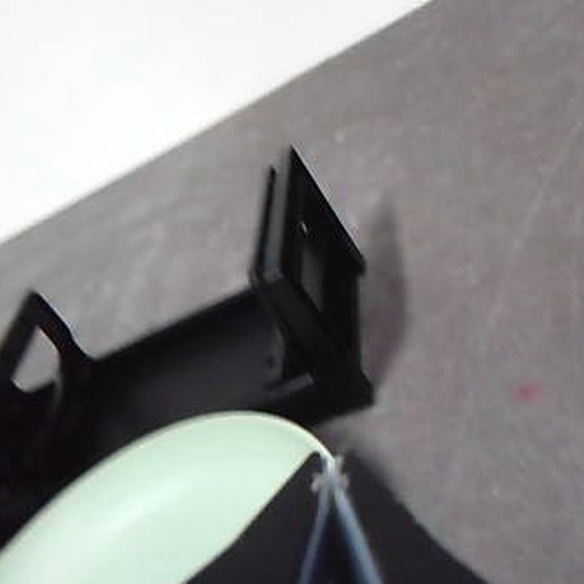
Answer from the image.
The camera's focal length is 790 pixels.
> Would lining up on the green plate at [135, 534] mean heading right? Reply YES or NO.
NO
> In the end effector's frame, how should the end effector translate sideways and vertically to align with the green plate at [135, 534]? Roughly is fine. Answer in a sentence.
Aligning the claw with the green plate at [135, 534] in gripper coordinates takes 0.08 m left and 0.13 m down.
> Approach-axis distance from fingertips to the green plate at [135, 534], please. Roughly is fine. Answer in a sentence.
Along the gripper's pointing direction, the green plate at [135, 534] lies ahead of the fingertips by 0.16 m.
